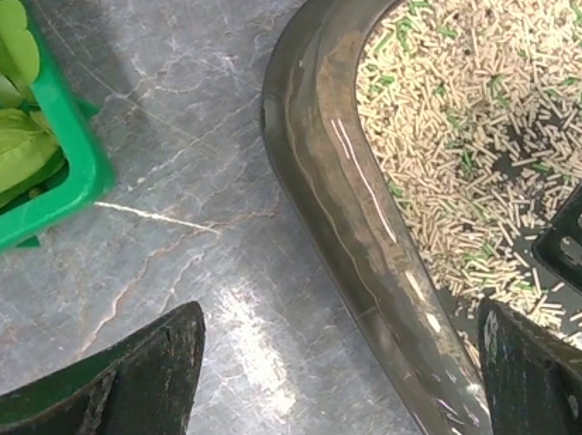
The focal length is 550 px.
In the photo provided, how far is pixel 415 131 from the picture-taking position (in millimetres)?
280

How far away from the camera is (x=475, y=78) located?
277 mm

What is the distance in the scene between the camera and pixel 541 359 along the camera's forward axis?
0.098 metres

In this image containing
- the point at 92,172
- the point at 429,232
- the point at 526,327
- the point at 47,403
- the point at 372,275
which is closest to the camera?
the point at 47,403

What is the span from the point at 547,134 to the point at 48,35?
266mm

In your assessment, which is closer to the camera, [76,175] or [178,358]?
[178,358]

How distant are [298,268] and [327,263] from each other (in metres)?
0.068

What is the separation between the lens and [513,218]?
0.278 m

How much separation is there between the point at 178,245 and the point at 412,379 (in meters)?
0.144

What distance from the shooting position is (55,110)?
24.1cm

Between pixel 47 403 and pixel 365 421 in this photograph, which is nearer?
pixel 47 403

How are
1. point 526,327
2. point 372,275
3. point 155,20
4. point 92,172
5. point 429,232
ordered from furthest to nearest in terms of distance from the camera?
1. point 155,20
2. point 429,232
3. point 92,172
4. point 372,275
5. point 526,327

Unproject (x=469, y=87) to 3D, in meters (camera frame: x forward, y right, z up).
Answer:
(0.278, 0.092, 0.066)

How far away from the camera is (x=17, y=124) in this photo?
26.4cm

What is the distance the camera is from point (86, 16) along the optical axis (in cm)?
30.5

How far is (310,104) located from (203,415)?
0.183 m

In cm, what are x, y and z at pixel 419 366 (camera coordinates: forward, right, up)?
(21.6, 5.2, -6.0)

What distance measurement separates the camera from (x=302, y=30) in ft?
0.725

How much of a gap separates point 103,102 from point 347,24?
16.0 centimetres

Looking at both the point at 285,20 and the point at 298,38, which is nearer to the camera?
the point at 298,38

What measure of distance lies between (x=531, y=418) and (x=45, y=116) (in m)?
0.219

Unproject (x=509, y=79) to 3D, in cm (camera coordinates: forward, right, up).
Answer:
(27.8, 11.2, 7.1)

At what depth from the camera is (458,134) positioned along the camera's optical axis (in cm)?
28.2
